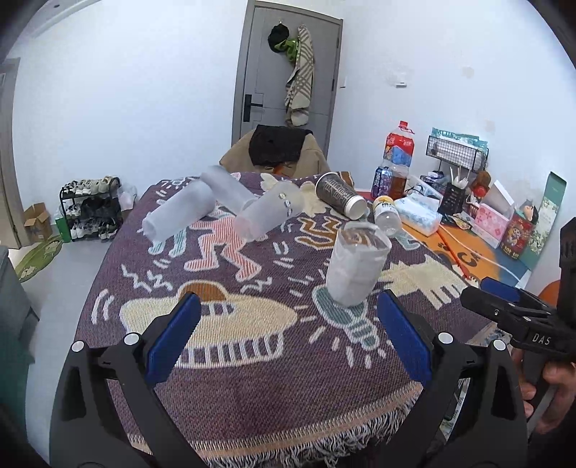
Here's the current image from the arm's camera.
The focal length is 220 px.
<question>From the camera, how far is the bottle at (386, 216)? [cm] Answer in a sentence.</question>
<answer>The range from the camera to the bottle at (386, 216) is 46.3cm.</answer>
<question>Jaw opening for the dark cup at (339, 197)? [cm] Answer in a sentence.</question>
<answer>The width of the dark cup at (339, 197) is 7.2cm.</answer>
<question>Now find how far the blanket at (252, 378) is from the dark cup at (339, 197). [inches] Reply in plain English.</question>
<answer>Straight-line distance, the dark cup at (339, 197) to the blanket at (252, 378): 17.8in.</answer>
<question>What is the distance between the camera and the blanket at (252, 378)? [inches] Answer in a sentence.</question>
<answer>Measured from the camera, the blanket at (252, 378) is 7.4in away.</answer>
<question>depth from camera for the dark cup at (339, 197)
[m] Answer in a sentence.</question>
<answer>The camera is separated from the dark cup at (339, 197) by 0.538m.</answer>
